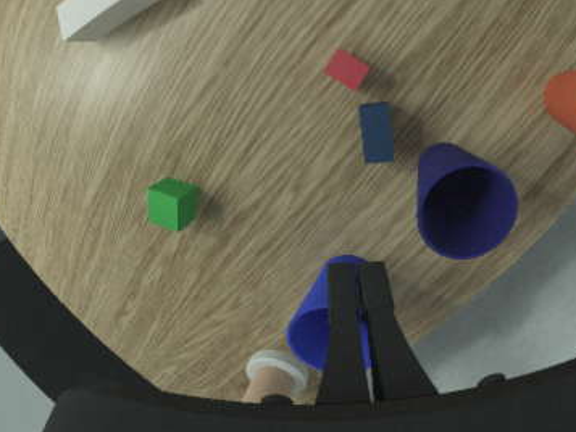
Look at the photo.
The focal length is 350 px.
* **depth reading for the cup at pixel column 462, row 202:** 0.289 m
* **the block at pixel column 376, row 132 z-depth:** 0.284 m
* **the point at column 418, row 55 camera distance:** 0.276 m
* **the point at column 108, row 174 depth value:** 0.429 m
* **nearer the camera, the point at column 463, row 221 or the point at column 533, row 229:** The point at column 463, row 221
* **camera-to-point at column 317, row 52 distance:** 0.299 m
